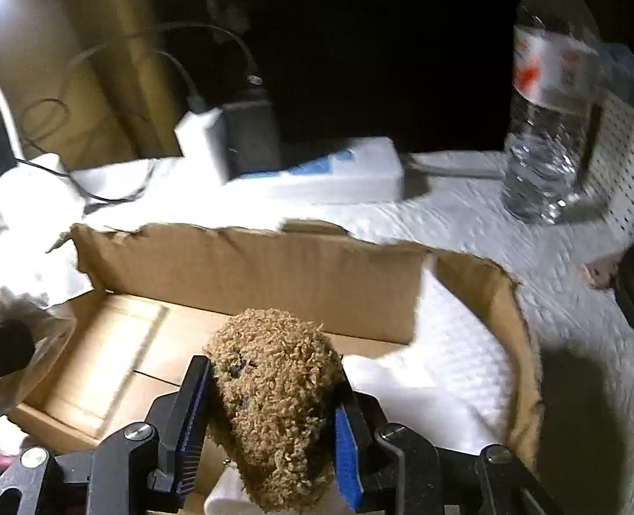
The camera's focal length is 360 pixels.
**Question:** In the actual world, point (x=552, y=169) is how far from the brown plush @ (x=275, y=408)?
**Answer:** About 10.5 inches apart.

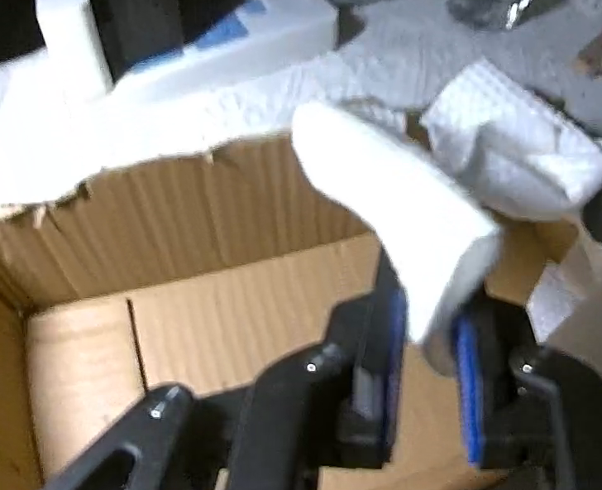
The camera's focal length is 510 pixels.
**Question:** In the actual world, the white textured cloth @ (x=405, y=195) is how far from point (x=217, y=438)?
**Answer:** About 2.3 inches apart.

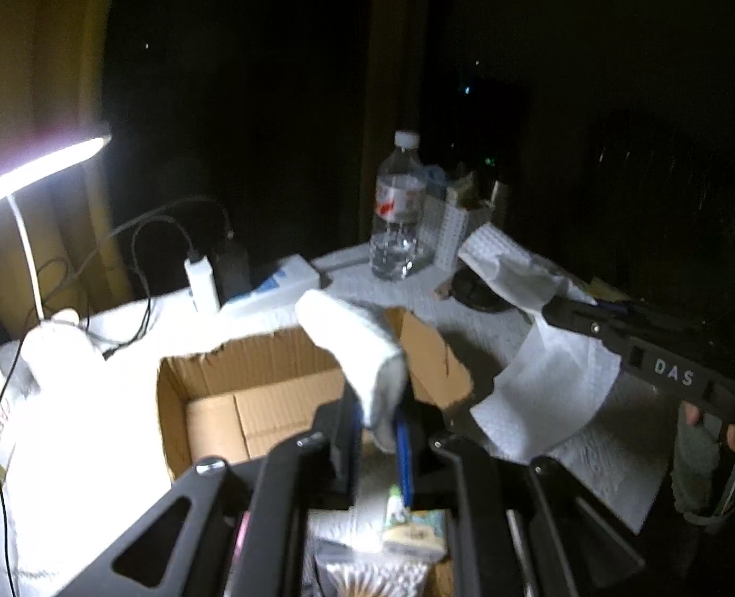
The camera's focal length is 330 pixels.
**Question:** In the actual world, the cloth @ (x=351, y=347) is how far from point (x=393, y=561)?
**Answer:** About 7.4 inches apart.

